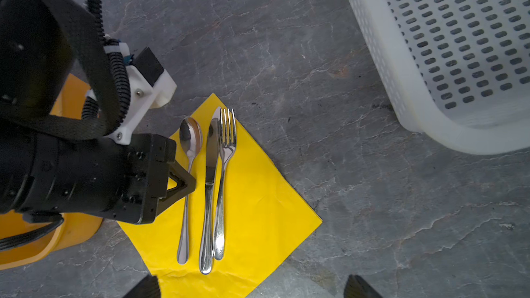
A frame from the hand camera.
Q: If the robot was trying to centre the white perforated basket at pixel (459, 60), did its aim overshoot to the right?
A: no
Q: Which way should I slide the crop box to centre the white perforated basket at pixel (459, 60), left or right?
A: right
